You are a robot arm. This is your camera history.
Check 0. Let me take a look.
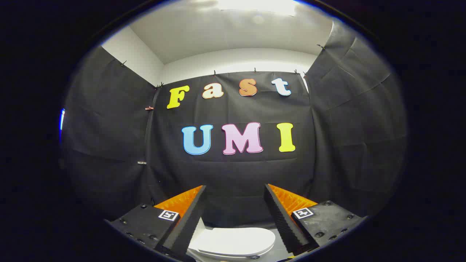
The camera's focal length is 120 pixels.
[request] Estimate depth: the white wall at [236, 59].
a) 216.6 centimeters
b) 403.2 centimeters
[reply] a) 216.6 centimeters
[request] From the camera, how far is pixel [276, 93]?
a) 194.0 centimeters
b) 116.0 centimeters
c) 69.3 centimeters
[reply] b) 116.0 centimeters
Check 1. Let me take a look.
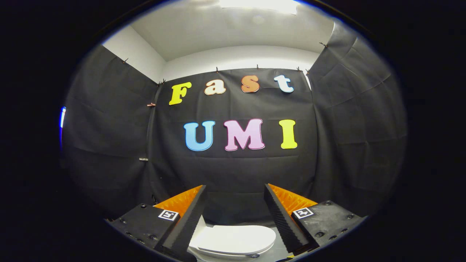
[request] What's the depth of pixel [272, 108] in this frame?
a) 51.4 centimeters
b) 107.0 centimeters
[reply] b) 107.0 centimeters
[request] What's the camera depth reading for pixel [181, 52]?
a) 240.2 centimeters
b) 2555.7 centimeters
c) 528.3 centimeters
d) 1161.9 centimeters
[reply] a) 240.2 centimeters
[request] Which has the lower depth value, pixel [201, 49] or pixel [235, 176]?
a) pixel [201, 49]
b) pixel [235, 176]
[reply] b) pixel [235, 176]
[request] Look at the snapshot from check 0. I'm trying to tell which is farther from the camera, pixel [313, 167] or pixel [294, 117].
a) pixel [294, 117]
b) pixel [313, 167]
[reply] a) pixel [294, 117]
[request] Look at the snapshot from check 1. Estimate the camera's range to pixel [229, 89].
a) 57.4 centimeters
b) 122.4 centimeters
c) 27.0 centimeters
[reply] b) 122.4 centimeters
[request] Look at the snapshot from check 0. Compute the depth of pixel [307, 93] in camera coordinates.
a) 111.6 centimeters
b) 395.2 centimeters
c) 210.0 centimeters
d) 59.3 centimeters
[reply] a) 111.6 centimeters
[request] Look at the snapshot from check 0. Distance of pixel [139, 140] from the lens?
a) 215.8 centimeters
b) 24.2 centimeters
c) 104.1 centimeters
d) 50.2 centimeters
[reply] c) 104.1 centimeters
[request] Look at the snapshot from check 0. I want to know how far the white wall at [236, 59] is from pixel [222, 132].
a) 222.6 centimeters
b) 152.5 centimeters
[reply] a) 222.6 centimeters
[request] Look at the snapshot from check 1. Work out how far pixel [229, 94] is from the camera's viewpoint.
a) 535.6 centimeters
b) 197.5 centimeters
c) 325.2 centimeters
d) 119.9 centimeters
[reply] d) 119.9 centimeters
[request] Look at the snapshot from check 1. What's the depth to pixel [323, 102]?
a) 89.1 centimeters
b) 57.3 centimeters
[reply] a) 89.1 centimeters
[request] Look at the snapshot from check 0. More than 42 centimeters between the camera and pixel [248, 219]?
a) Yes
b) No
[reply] a) Yes
